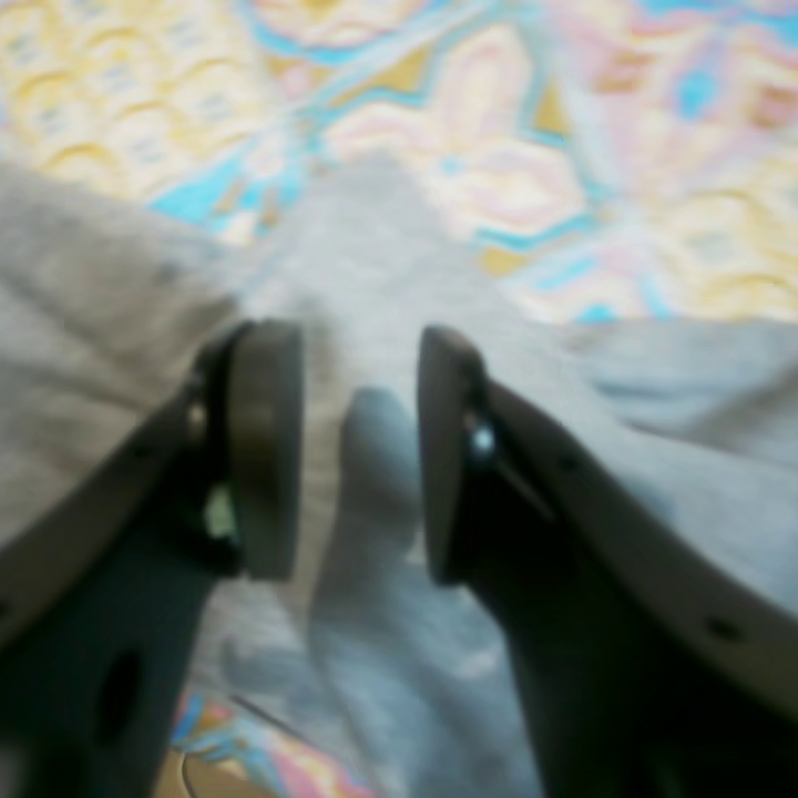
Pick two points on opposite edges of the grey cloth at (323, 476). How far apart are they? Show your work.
Actual size ~ 17.5 cm
Endpoints: (257, 706), (410, 181)
Size in pixels = sqrt((410 - 257)**2 + (706 - 181)**2) = 547 px
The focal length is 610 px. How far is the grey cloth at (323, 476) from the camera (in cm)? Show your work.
Depth = focal length * actual size / size in pixels = 610 * 17.5 / 547 = 19.5 cm
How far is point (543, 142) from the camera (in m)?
0.187
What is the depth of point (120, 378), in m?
0.191
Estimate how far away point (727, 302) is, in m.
0.181
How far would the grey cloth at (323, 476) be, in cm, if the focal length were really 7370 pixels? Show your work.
Depth = focal length * actual size / size in pixels = 7370 * 17.5 / 547 = 235.8 cm
